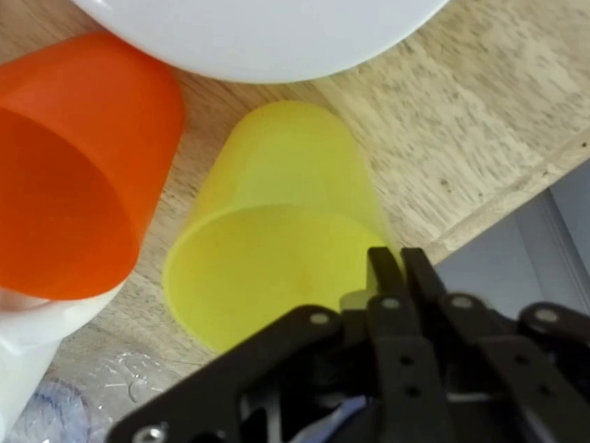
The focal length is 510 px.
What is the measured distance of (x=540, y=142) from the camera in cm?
20.6

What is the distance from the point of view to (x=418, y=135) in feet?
0.693

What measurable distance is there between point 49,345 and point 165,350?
12.9cm

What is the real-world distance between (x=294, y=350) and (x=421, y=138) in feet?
0.434

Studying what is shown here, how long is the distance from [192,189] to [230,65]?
8.0cm

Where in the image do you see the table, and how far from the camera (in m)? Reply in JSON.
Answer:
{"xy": [469, 122], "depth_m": 0.205}

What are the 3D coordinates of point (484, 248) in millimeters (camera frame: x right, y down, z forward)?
(224, 32, 597)

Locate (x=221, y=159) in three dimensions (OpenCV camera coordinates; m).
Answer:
(-0.026, -0.022, 0.184)

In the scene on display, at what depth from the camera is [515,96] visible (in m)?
0.196

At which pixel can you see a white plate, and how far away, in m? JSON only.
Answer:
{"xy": [274, 25], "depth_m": 0.178}

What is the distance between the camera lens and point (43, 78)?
15.4 cm

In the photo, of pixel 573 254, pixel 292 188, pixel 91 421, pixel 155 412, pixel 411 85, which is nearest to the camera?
pixel 155 412

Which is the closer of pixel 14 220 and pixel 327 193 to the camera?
pixel 327 193

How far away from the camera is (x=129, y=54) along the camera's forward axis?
0.629 ft

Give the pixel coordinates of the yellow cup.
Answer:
(274, 268)

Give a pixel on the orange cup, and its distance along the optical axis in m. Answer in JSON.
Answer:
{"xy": [23, 192], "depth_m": 0.194}

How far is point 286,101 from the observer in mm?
208

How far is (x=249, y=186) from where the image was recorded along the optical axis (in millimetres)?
151

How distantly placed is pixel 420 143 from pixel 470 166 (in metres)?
0.025

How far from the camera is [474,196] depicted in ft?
0.744

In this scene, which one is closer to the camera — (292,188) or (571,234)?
(292,188)
